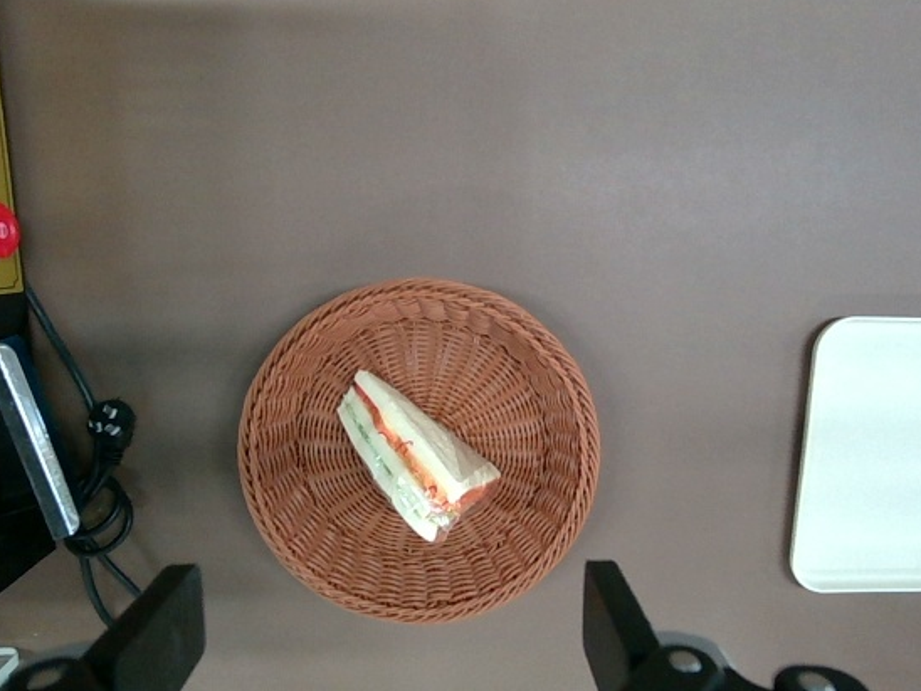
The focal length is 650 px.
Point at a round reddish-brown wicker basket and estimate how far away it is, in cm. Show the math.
Position in the image: (310, 511)
Edges: (240, 481), (597, 422)
Apparent size = √((597 − 240)² + (481 − 422)²) = 362 px
Real size ≈ 29.5 cm
Distance from the camera = focal length × real size / apparent size = 650 × 29.5 / 362 = 53.0 cm
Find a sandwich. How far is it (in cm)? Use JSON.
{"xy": [417, 458], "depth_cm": 48.6}
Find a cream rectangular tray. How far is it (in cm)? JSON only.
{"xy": [913, 451], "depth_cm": 60.7}
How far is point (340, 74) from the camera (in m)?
0.533
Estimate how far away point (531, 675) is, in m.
0.633
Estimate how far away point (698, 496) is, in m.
0.609
